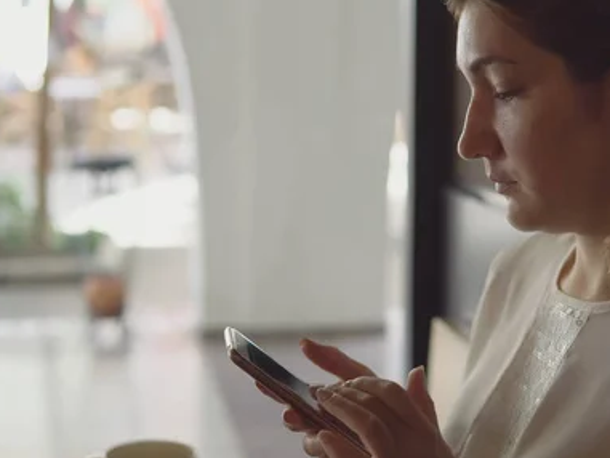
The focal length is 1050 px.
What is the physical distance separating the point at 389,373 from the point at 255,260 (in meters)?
0.79

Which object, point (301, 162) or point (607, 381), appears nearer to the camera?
point (607, 381)

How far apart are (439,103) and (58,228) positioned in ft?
12.2

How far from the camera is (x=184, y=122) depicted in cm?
411

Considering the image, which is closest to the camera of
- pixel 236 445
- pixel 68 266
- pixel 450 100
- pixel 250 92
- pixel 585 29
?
pixel 585 29

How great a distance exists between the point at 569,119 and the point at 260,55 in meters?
3.13

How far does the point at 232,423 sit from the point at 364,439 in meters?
2.46

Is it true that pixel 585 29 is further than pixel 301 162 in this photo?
No

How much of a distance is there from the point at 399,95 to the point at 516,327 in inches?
117

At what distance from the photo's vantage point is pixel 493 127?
92 cm

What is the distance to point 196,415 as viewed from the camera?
3.30m

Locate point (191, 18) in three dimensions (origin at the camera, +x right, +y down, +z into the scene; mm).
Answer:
(-412, -764, 3850)

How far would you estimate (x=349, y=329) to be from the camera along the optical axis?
4210 millimetres

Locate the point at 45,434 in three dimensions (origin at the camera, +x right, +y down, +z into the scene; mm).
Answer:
(-767, 609, 3140)

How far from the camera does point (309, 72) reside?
156 inches

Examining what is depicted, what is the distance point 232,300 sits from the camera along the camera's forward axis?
13.6 feet

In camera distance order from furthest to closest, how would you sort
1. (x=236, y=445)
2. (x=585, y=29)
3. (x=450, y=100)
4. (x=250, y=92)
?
(x=250, y=92), (x=236, y=445), (x=450, y=100), (x=585, y=29)

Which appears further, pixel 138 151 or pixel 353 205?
pixel 138 151

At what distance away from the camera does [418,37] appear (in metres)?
1.83

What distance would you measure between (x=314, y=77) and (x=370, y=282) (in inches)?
33.5

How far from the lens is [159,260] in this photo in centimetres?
531

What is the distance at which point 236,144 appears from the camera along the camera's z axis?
3996 millimetres

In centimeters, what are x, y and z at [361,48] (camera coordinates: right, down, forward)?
(21, -68, 398)
